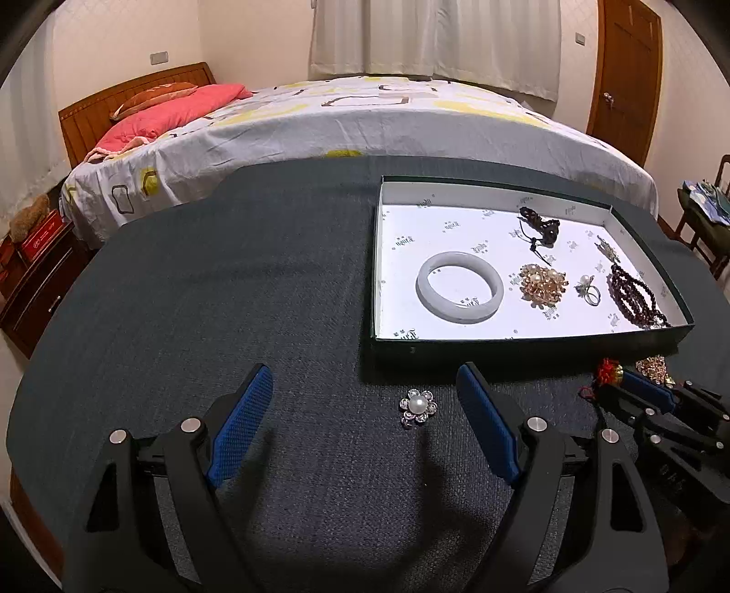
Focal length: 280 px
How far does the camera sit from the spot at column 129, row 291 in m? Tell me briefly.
That's 0.23 m.
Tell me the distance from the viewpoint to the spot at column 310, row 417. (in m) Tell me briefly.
0.15 m, roughly.
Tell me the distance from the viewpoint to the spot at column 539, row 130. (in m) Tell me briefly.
About 0.42 m from the camera.
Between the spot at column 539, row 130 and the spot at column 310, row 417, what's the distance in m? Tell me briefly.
Around 0.62 m, point to point.
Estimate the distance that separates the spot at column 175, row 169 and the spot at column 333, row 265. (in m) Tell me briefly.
About 0.62 m, straight-line.
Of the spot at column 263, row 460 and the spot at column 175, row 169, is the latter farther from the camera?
yes
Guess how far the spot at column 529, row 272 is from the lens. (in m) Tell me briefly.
About 0.22 m from the camera.
